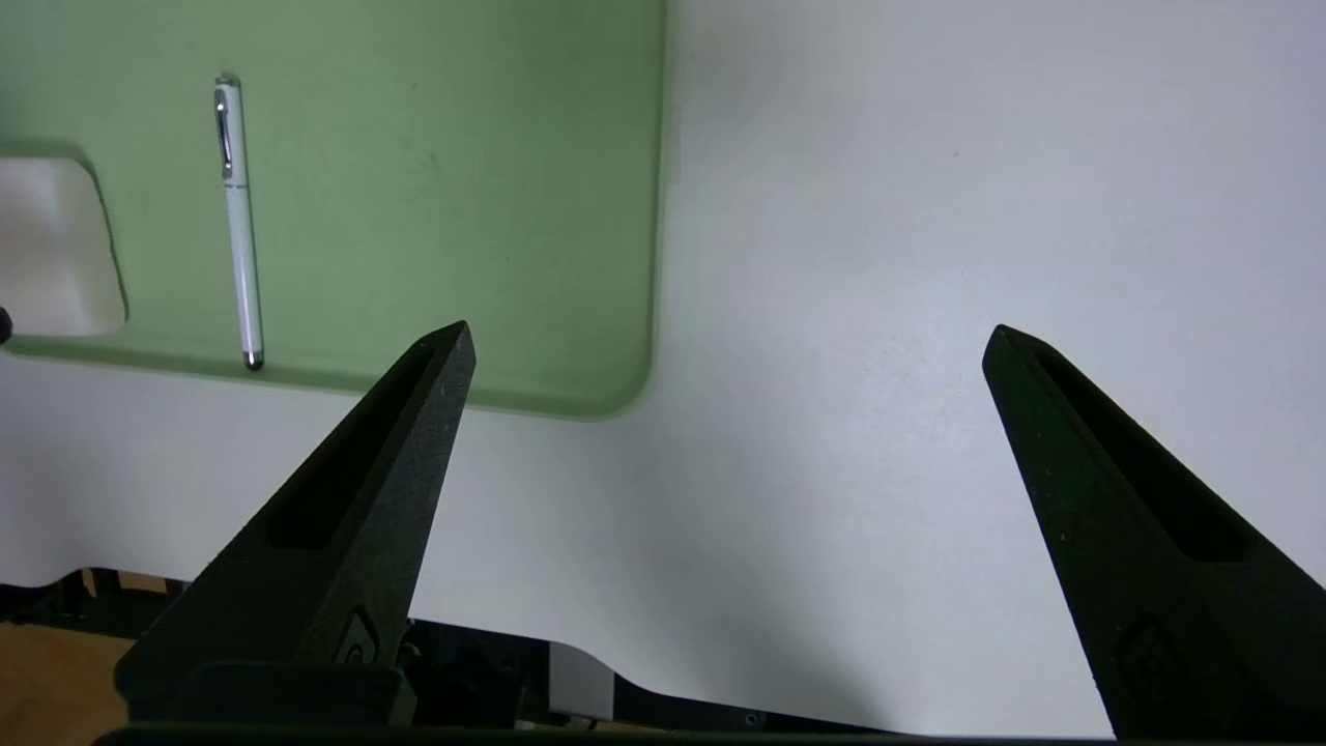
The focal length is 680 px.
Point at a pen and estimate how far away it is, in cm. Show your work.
Position in the image: (238, 228)
Edge pixels: (225, 74), (252, 369)
Span in pixels = √((252 − 225)² + (369 − 74)²) = 296 px
Actual span ≈ 14.0 cm
Distance from the camera = focal length × actual span / span in pixels = 680 × 14.0 / 296 = 32.2 cm
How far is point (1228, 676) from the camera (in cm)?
6.9
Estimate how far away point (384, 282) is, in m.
0.327
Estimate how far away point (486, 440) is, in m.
0.342
